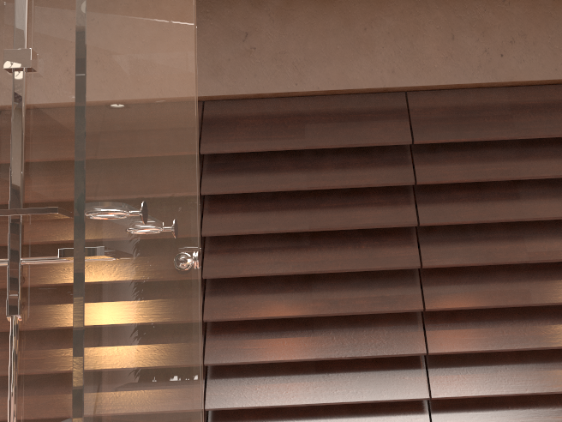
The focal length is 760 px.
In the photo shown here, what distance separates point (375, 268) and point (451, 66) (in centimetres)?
103

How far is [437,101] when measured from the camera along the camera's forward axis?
11.7 feet

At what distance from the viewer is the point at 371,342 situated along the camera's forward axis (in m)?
3.37

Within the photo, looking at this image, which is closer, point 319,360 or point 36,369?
point 36,369

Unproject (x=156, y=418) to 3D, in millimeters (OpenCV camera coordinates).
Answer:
(-220, 366, 1382)

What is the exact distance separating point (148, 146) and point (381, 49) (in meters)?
2.39

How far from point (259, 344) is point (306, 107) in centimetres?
113

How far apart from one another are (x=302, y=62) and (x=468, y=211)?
105cm

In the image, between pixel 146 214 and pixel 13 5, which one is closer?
pixel 146 214

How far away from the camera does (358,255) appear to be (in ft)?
11.2

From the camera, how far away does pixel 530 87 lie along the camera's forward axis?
3.59 meters

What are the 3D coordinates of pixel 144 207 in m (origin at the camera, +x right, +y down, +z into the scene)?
(-0.24, -0.01, 1.35)

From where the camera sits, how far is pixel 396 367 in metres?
3.39

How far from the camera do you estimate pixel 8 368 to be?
187cm

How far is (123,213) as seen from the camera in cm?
122

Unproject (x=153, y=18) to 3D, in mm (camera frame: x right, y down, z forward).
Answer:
(-248, -376, 1489)

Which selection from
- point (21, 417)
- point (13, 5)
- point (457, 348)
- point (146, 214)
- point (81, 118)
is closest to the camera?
point (81, 118)

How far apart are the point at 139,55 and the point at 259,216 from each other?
2153 mm

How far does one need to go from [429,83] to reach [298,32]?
68cm

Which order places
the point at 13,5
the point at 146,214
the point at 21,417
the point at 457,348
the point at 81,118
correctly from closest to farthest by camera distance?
the point at 81,118 → the point at 146,214 → the point at 21,417 → the point at 13,5 → the point at 457,348

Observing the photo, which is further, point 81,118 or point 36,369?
point 36,369

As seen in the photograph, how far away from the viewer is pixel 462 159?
3472 millimetres

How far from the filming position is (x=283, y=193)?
3556 mm
